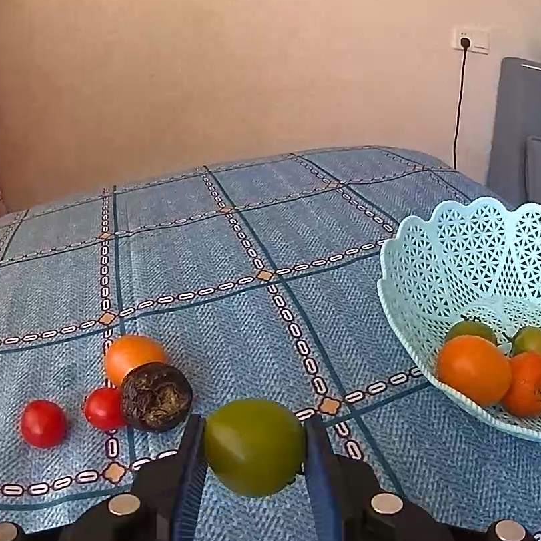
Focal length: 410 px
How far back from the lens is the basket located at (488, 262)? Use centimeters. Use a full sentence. The z-distance from the camera to the basket located at (488, 262) is 28.8 cm.
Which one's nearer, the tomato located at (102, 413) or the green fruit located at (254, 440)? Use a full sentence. Comparing the tomato located at (102, 413) and the green fruit located at (254, 440), the smaller distance from the camera belongs to the green fruit.
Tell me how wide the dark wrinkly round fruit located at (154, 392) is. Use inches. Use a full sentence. In reality, the dark wrinkly round fruit located at (154, 392) is 1.5 in wide.
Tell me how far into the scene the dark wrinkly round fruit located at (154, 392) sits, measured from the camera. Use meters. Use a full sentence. From the lens, the dark wrinkly round fruit located at (154, 392) is about 0.208 m away.
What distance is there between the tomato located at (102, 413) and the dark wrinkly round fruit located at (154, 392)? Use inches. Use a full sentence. As the crow flies, the tomato located at (102, 413) to the dark wrinkly round fruit located at (154, 392) is 1.4 in.
